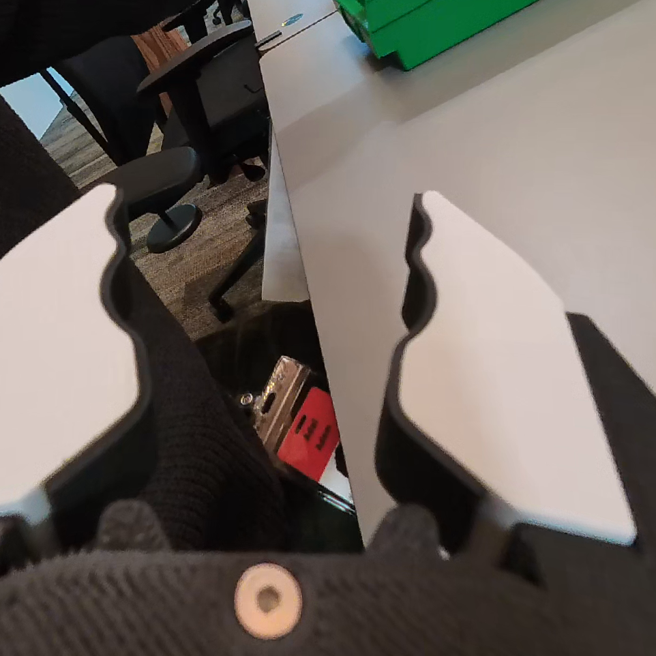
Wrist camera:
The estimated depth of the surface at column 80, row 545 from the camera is 3 in.
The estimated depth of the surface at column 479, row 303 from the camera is 4 in.
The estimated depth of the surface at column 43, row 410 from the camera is 3 in.
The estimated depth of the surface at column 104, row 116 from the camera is 38 in.
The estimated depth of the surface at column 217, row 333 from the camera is 19 in.
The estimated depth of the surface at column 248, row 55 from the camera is 42 in.
